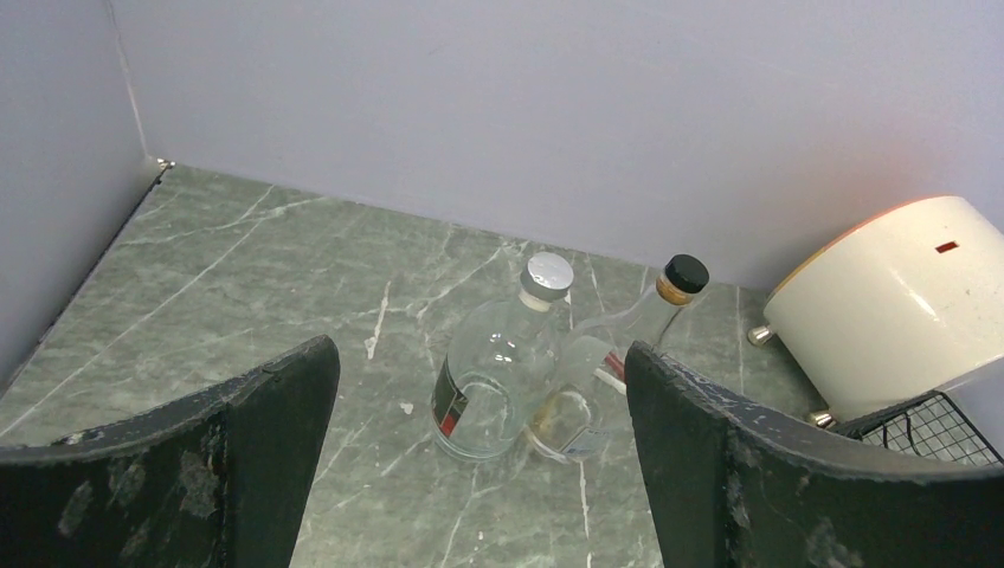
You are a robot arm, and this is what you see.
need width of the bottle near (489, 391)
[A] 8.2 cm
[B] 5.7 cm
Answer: [A] 8.2 cm
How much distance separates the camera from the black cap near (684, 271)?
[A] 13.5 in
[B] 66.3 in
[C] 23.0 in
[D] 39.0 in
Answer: [A] 13.5 in
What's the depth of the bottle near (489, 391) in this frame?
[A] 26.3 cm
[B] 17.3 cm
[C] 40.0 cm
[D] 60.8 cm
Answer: [C] 40.0 cm
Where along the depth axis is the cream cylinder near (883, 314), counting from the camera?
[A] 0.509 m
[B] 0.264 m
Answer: [A] 0.509 m
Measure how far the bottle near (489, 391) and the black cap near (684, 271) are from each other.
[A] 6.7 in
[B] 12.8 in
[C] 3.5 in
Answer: [A] 6.7 in
